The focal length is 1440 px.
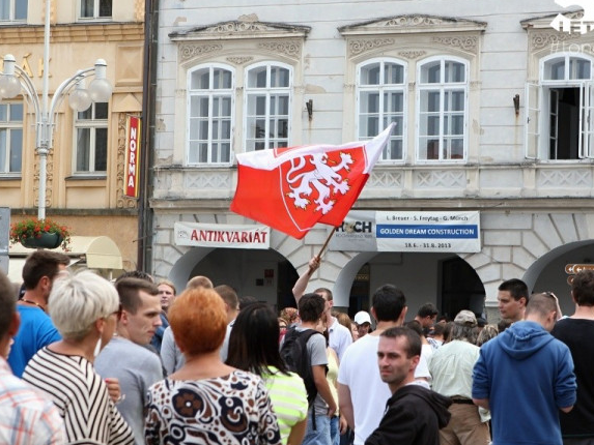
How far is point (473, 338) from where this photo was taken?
12.6 meters

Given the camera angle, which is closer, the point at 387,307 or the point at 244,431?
the point at 244,431

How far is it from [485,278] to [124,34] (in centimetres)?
908

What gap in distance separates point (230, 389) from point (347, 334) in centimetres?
817

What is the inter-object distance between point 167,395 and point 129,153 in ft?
75.5

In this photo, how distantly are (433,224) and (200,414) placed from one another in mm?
21493

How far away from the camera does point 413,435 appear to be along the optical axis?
296 inches

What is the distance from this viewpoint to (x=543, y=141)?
88.6ft

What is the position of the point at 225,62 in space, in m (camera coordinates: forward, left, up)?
(28.89, 1.43, 3.20)

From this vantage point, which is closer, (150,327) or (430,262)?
(150,327)

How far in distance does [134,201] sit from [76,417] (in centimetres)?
2380

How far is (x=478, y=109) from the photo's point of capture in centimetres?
2716

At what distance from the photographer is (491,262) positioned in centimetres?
2717

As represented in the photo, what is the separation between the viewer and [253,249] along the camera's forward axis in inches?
1257

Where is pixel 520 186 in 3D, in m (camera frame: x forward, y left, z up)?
(26.87, -4.19, 0.67)

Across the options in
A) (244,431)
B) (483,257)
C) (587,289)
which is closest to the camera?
(244,431)

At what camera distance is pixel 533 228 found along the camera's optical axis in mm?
26977

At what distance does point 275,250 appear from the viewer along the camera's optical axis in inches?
1203

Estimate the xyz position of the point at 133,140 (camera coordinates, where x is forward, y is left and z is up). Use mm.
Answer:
(29121, 3295, 1659)

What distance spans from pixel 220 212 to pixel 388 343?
21.1 meters

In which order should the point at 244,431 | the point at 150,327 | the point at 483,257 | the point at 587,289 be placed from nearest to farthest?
1. the point at 244,431
2. the point at 150,327
3. the point at 587,289
4. the point at 483,257

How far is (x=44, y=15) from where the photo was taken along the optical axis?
3048 cm
